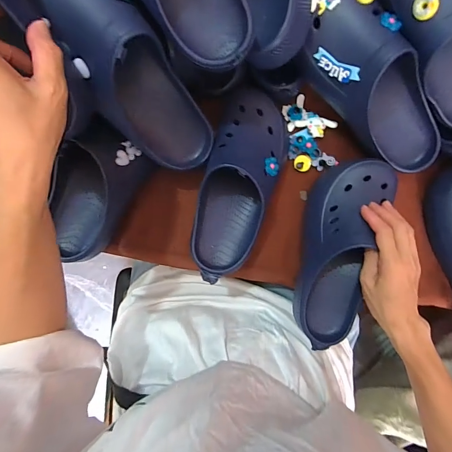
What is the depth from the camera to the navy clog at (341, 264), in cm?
41.7
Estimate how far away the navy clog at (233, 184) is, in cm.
40.6
